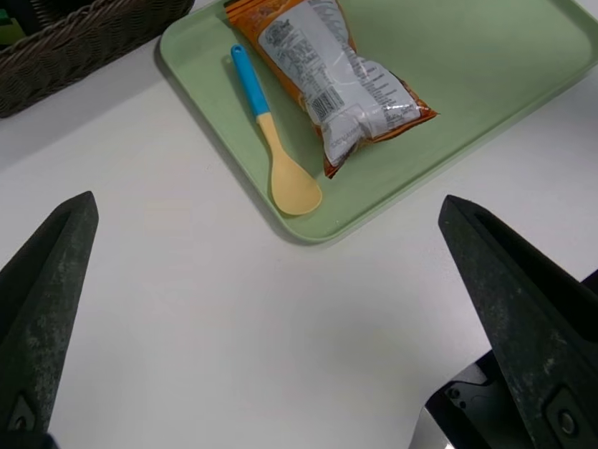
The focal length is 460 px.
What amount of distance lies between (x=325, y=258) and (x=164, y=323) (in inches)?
5.72

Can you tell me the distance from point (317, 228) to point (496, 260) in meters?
0.30

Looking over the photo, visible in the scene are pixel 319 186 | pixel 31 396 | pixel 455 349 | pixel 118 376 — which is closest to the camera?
pixel 31 396

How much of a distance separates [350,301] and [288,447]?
0.403ft

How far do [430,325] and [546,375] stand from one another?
0.31 metres

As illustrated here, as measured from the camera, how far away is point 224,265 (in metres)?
0.39

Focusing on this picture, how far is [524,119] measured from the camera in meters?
0.46

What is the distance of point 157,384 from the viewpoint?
35.3cm

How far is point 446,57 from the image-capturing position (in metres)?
0.48

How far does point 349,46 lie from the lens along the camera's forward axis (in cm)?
39.9

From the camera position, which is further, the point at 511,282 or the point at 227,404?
the point at 227,404

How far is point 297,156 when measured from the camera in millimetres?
424

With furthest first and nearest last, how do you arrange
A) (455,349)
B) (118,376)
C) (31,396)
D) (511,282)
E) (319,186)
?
(319,186), (455,349), (118,376), (511,282), (31,396)

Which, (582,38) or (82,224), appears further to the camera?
(582,38)

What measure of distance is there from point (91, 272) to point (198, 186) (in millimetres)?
120

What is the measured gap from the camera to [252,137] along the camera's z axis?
0.43 m

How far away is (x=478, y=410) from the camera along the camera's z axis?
15.62 inches

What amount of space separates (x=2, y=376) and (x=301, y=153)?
37.5cm

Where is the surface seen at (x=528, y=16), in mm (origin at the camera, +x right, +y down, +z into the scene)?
(231, -212, 502)

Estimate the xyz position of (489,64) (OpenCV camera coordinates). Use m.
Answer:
(0.184, -0.157, 0.478)

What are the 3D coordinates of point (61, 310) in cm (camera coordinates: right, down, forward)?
(-5.0, 1.8, 9.1)

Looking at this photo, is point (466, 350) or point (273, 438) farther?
point (466, 350)

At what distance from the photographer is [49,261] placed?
0.09 m
